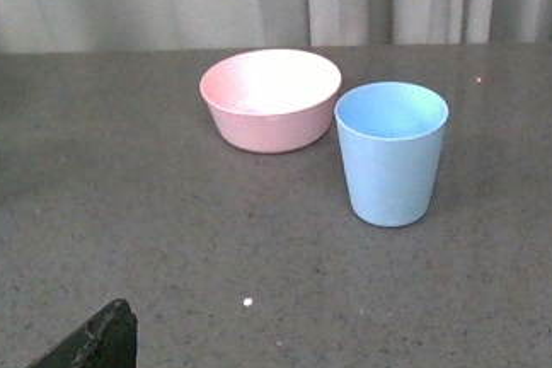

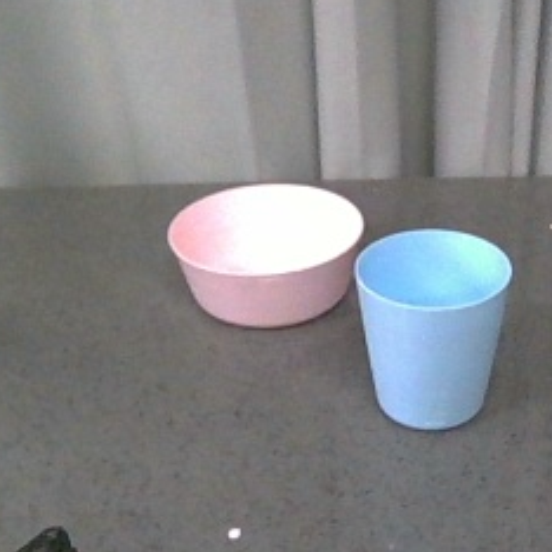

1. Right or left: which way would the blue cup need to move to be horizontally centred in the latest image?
left
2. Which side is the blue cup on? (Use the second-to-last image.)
right
